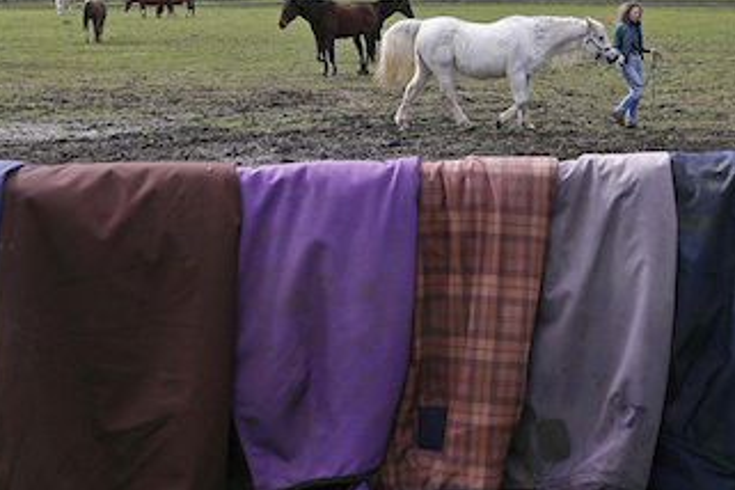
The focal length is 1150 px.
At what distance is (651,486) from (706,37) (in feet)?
81.7

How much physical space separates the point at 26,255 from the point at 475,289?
3.90ft

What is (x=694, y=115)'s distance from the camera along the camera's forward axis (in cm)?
1440

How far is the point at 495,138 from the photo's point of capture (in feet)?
42.8

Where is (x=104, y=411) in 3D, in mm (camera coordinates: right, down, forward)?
(-691, 438, 3145)

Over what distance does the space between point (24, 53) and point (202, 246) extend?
23088 mm

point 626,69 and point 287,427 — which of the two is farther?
point 626,69

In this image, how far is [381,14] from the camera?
21.9m

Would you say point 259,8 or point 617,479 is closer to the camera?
point 617,479

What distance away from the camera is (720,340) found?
3.08 meters

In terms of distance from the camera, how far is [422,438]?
10.6 feet

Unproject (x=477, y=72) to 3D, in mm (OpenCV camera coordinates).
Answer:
(1333, -2101, 13891)

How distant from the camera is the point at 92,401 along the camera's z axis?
3.15 meters

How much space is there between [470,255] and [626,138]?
393 inches

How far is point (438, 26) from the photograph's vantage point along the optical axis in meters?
13.9

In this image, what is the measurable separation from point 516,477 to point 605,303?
55 centimetres

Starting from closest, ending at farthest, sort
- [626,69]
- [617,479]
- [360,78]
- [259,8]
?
[617,479] < [626,69] < [360,78] < [259,8]

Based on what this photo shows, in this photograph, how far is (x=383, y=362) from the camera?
10.4 feet

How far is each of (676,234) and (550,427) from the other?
0.64 metres

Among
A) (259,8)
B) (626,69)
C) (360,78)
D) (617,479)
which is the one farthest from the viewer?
(259,8)

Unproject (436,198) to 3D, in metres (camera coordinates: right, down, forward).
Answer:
(0.19, -0.13, 3.24)

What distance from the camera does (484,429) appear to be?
10.4 feet

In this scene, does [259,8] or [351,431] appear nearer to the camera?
[351,431]
